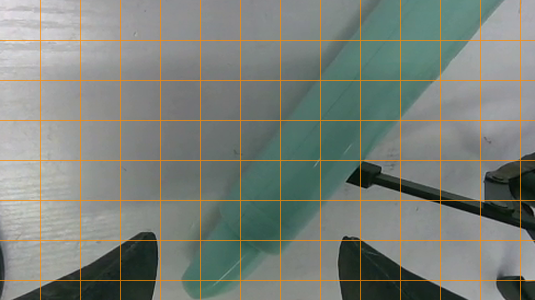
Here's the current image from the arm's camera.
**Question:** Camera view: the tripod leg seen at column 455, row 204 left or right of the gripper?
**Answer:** right

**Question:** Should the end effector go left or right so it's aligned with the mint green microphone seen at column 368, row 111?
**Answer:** right

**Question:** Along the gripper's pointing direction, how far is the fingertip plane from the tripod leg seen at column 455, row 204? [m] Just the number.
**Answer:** 0.018

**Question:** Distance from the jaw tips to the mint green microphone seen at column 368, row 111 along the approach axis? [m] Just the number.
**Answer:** 0.037

